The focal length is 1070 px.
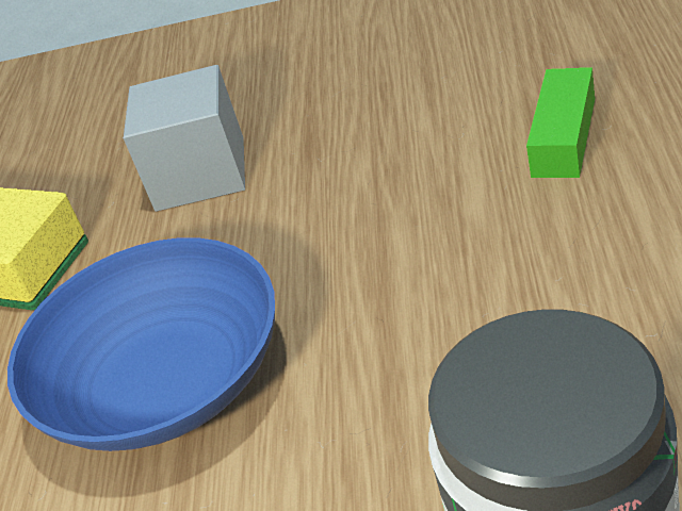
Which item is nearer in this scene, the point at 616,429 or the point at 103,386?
the point at 616,429

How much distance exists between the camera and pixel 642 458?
0.291 m

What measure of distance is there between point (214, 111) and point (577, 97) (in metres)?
0.209

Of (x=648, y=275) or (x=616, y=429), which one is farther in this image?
(x=648, y=275)

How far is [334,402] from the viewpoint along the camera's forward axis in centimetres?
51.1

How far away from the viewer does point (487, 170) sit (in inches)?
24.32

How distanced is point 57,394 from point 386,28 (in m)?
0.372

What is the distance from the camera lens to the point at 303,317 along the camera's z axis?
0.560m

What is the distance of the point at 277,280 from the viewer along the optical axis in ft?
1.925

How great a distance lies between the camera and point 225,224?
2.086 feet

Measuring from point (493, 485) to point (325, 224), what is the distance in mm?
335

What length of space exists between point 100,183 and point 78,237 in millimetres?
68

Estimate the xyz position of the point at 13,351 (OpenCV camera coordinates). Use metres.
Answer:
(-0.165, 0.048, 0.535)

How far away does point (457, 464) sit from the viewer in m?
0.301

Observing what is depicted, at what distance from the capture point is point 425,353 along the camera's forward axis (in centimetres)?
52.1

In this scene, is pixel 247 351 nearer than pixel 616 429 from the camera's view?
No

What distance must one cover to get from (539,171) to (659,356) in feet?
0.488

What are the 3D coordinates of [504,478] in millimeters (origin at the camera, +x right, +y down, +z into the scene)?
(44, 60, 290)

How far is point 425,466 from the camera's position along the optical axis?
471mm

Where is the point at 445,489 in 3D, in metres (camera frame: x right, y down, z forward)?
(0.031, 0.069, 0.314)

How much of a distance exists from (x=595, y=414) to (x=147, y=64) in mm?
586
